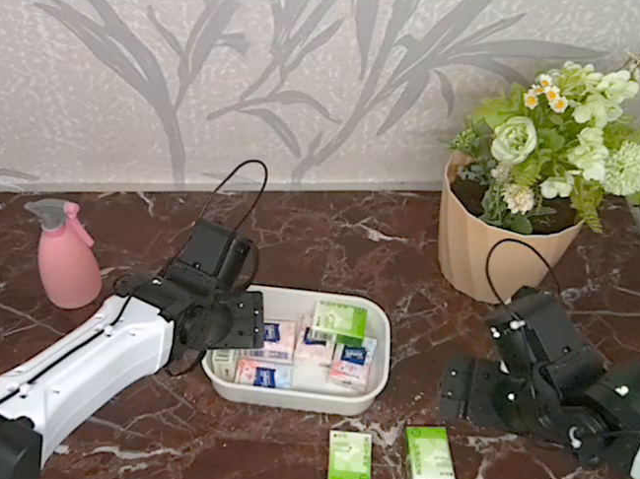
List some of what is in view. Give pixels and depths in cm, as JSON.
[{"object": "artificial green white flowers", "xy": [534, 144], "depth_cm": 89.7}, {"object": "pink spray bottle", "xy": [70, 275], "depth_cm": 104.7}]
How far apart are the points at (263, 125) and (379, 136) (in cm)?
19.2
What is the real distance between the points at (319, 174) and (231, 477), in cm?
55.5
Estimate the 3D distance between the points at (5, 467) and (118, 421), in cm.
51.0
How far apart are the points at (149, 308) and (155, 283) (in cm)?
4.3
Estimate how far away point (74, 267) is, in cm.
105.3
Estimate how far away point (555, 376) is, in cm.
59.5
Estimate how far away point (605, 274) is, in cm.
111.9
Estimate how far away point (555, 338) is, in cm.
60.2
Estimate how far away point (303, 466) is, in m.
0.92
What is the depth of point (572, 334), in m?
0.61
